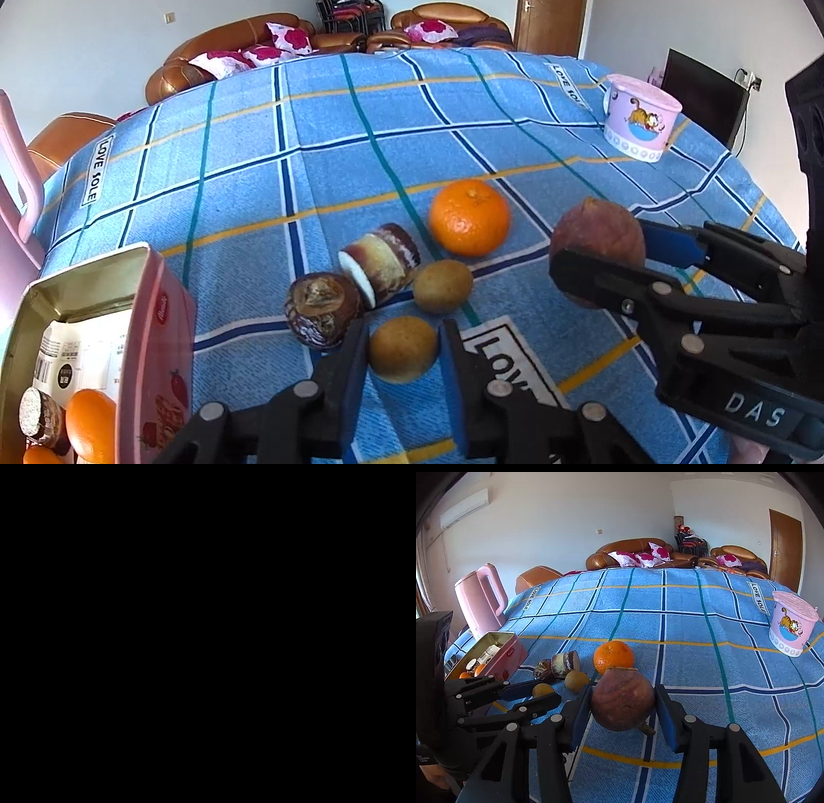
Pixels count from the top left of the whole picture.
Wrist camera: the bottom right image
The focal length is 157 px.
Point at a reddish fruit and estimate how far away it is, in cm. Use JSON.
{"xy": [623, 698], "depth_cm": 9.3}
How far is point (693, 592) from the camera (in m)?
0.283
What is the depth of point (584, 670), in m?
0.201
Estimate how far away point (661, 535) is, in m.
2.947
